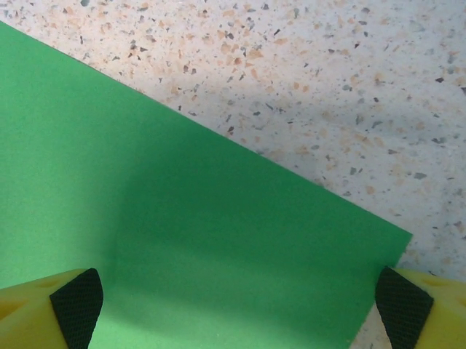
Where along the depth axis is the green sheet at pixel 217,250, counting from the camera? Measure in inches. I'd say 4.0 inches.
alignment move for the green sheet at pixel 217,250? Measure in inches. I'd say 0.3 inches to the left and 0.2 inches up.
